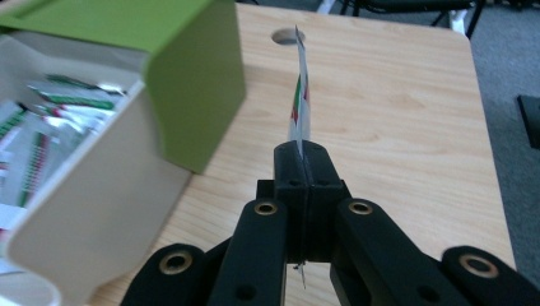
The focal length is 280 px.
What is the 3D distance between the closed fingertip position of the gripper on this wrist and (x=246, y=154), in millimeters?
165

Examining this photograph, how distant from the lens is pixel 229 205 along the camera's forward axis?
24.0cm

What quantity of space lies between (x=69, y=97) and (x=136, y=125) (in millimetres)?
90

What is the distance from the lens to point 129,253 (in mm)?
191

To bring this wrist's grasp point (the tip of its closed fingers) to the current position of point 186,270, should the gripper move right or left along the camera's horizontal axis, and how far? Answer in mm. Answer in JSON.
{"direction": "left", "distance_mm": 26}

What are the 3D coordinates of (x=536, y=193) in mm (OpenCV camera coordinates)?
(857, 130, 883)

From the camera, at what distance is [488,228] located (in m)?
0.219

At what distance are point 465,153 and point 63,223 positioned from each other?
32.0 cm

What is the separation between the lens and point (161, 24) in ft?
0.602

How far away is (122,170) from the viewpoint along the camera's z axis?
0.164m

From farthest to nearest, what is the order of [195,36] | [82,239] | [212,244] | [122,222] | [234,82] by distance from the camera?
[234,82], [212,244], [195,36], [122,222], [82,239]

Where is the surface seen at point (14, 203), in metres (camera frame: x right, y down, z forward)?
(-0.154, 0.031, 0.166)

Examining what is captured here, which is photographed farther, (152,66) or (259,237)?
(152,66)

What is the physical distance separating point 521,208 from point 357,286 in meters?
1.104

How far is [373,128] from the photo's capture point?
291mm

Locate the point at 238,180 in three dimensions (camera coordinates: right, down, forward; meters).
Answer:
(-0.028, 0.026, 0.256)

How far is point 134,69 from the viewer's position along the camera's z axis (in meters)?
0.190

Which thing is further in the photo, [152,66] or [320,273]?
[320,273]

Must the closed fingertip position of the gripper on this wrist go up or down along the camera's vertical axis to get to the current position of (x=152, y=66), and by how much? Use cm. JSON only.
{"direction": "up", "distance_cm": 5.6}

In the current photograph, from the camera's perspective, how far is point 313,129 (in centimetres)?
29.3

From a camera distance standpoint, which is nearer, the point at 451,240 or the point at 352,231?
the point at 352,231

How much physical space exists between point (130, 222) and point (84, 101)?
101mm

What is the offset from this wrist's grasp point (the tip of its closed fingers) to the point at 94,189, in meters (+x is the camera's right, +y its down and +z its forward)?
(-0.102, 0.013, 0.034)

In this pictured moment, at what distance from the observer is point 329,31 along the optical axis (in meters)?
0.417

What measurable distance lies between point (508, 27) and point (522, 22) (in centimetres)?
10.7

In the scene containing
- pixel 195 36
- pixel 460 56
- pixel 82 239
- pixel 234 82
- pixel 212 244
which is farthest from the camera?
pixel 460 56

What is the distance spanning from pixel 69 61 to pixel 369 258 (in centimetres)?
24.3
